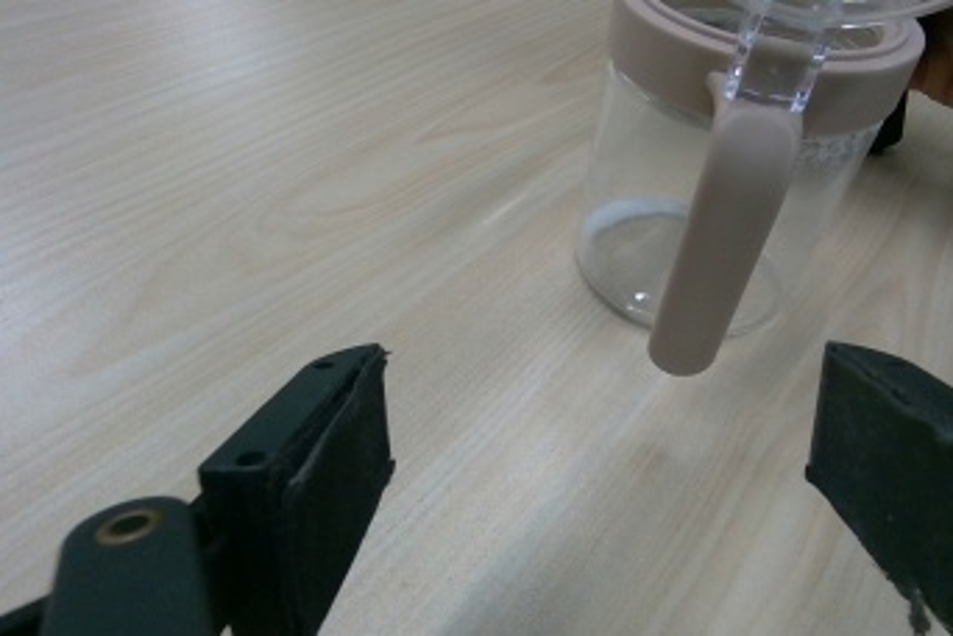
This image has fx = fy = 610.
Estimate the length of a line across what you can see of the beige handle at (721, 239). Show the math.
Physical span: about 1.7 cm
Opposite edges: (688, 229), (760, 251)
Span in the image = sqrt((760 - 688)^2 + (251 - 229)^2) = 75 px
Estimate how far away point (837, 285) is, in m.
0.228
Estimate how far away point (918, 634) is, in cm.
14.4
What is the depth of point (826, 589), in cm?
15.0
